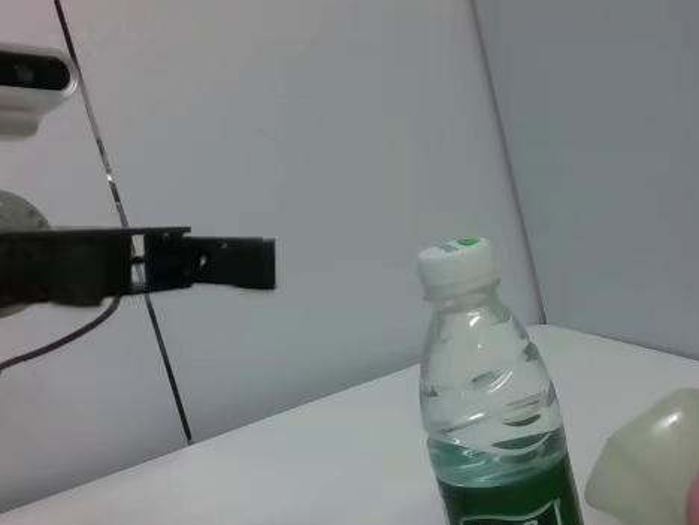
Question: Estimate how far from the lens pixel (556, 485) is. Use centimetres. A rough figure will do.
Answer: ~38 centimetres

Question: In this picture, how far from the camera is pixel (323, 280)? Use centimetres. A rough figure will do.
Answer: ~84 centimetres

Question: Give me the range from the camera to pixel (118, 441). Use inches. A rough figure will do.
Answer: ~31 inches

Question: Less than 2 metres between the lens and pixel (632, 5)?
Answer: Yes

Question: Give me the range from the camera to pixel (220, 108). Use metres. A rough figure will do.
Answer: ~0.80 metres

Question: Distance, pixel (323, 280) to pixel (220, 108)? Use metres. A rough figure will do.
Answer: ~0.18 metres

